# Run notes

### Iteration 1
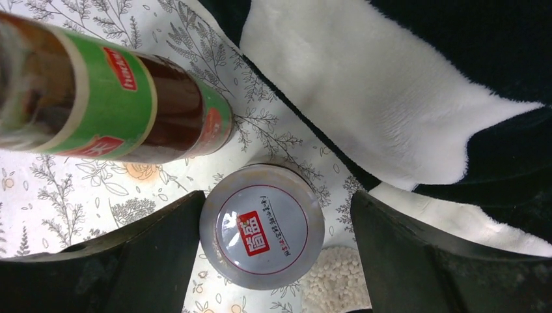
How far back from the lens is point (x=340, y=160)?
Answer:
Its depth is about 0.220 m.
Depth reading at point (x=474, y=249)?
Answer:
It's roughly 0.070 m from the lens.
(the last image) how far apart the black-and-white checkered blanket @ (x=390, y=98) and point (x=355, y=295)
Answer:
Approximately 0.186 m.

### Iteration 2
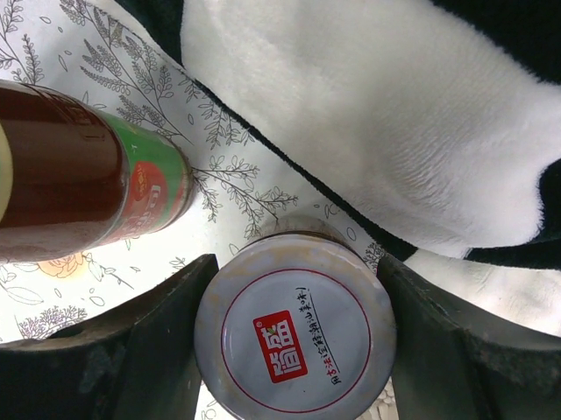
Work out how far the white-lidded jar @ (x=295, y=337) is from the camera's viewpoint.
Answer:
The depth is 0.103 m.

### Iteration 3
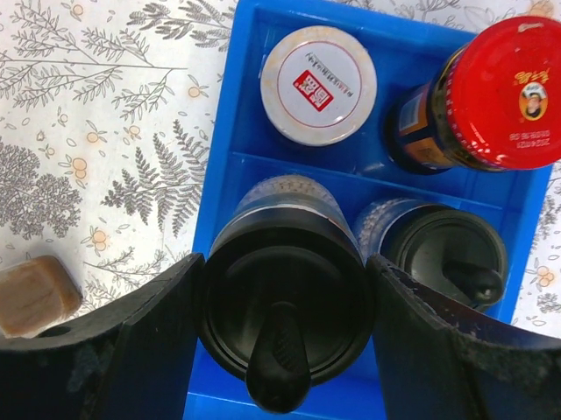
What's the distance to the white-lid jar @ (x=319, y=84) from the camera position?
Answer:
0.197 m, roughly.
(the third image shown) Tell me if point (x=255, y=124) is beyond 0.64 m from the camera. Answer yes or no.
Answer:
No.
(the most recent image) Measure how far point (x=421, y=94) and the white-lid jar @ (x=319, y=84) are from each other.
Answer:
0.062 m

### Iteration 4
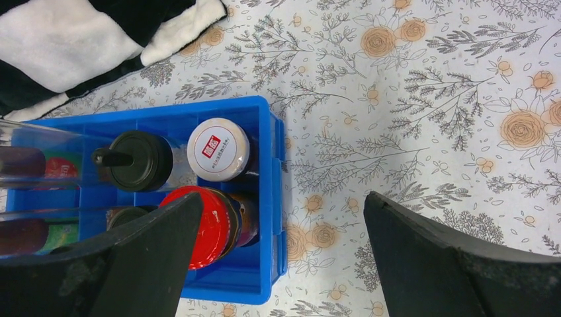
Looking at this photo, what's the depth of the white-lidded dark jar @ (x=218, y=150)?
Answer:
About 0.269 m from the camera.
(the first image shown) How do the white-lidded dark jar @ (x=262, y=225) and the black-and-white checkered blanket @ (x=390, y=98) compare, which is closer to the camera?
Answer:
Going with the black-and-white checkered blanket.
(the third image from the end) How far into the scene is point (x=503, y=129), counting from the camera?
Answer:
I'd say 0.086 m.
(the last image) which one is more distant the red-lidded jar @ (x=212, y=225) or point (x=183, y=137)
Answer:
Point (x=183, y=137), I'd say.
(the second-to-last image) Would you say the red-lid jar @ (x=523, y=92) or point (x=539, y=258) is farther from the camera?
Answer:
Probably point (x=539, y=258).
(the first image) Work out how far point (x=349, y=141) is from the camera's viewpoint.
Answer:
Its depth is about 0.168 m.
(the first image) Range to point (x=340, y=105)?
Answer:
It's roughly 0.135 m from the lens.
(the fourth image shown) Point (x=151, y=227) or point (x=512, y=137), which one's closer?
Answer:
Point (x=151, y=227) is closer to the camera.
